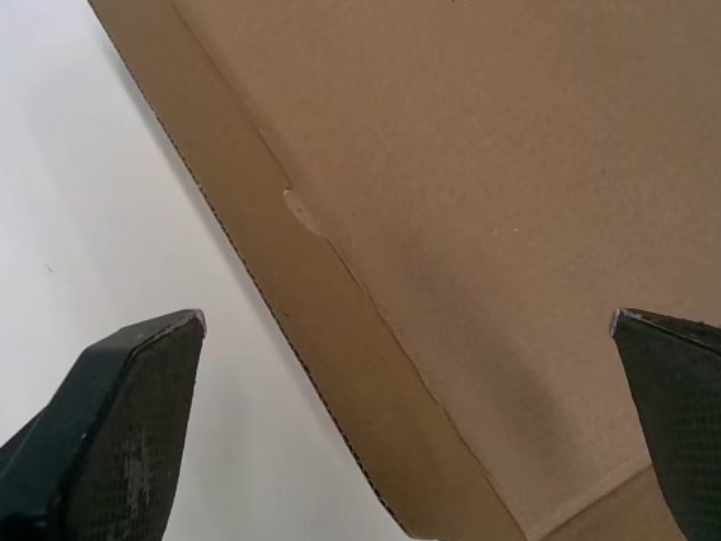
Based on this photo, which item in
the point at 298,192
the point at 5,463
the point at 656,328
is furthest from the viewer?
the point at 298,192

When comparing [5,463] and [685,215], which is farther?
[685,215]

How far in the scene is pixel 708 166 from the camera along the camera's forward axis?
0.508 feet

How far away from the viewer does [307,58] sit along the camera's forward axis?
19.1 cm

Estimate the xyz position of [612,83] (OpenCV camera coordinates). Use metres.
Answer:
(0.072, -0.053, 0.168)

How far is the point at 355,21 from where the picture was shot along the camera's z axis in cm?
19.2

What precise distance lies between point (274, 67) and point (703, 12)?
5.12 inches

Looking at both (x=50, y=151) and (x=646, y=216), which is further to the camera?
(x=50, y=151)

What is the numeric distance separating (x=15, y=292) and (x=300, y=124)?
0.101 m

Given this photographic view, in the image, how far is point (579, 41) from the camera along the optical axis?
17.4 centimetres

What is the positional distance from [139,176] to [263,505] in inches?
4.36

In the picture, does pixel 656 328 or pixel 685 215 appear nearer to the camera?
pixel 656 328

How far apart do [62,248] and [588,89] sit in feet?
0.540

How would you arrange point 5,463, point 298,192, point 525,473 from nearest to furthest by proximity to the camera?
1. point 5,463
2. point 525,473
3. point 298,192

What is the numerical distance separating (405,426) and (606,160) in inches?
3.55

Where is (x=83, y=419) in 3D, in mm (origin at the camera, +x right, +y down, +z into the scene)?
(-29, 16, 62)

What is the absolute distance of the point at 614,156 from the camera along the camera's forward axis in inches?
6.31

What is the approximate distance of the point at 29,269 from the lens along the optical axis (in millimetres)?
181

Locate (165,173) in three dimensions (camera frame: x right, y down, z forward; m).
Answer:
(-0.063, -0.031, 0.190)

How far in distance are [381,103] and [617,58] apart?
0.069 metres

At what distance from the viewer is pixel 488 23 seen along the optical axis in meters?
0.182

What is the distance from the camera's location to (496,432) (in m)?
0.142

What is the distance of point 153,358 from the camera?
0.250 ft
